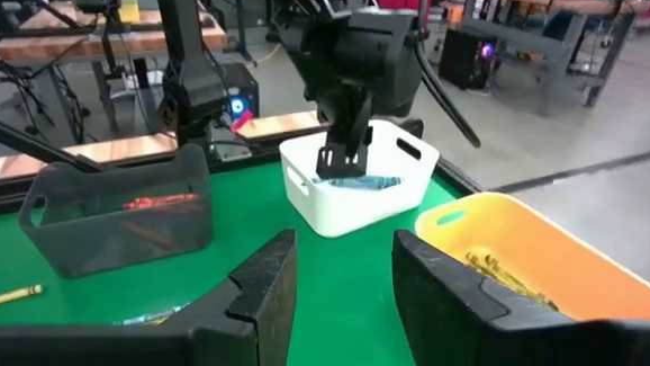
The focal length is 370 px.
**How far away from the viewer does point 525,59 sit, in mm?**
3355

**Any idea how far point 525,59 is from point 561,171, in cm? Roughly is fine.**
158

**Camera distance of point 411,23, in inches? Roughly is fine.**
12

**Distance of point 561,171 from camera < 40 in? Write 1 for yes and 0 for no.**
0

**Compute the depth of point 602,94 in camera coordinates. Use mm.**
3393

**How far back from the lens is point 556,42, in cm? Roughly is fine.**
279

